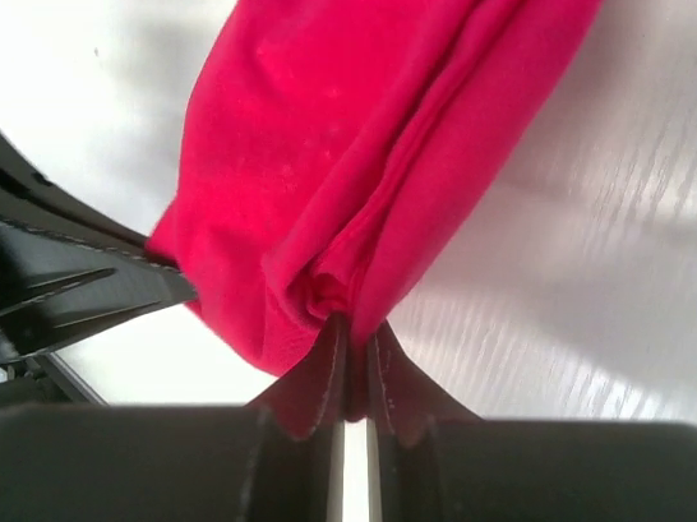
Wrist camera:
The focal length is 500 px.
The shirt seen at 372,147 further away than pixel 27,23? no
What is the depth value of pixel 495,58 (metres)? about 0.15 metres
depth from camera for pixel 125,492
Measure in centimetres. about 3 centimetres
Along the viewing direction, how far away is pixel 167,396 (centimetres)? about 35 centimetres
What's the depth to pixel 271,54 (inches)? about 8 inches
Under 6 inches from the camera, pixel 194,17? no
